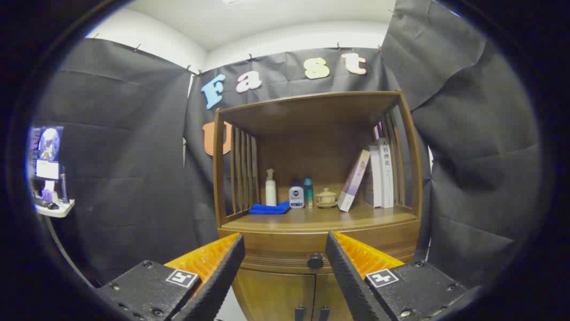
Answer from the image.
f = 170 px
Behind the drawer at pixel (272,252), at a greater camera distance, sits the point at (293,125), by 28cm.
From the lens, the cabinet at pixel (315,292) is about 33cm away.
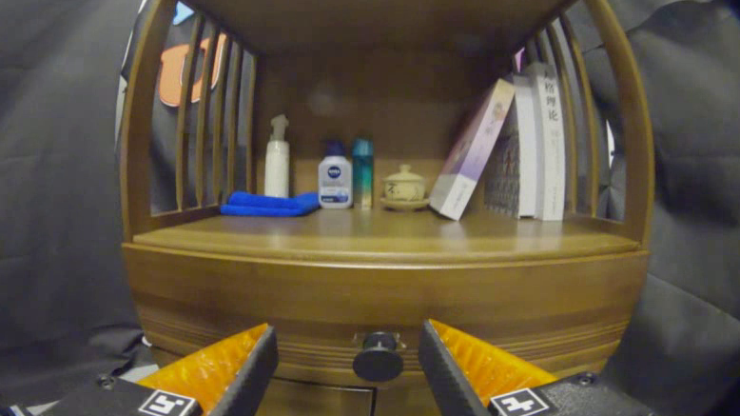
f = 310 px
Behind the point at (197,251), at a greater camera distance, sits the point at (272,52), by 29cm.
From the lens, the point at (601,295) is about 22cm away.
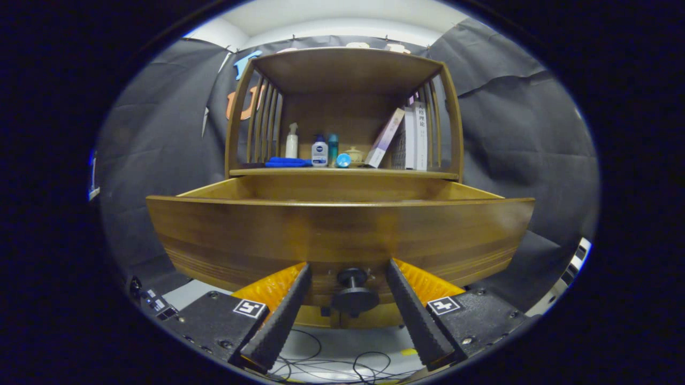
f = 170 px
Behind the countertop at pixel (343,172), at a greater camera distance, sits the cabinet at pixel (343,107), by 29cm.
From the lens, the point at (397,163) is about 61cm away.
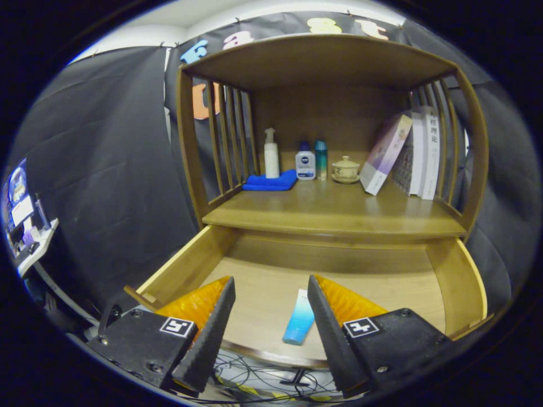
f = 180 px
From the lens, the point at (386,165) is about 36cm away.
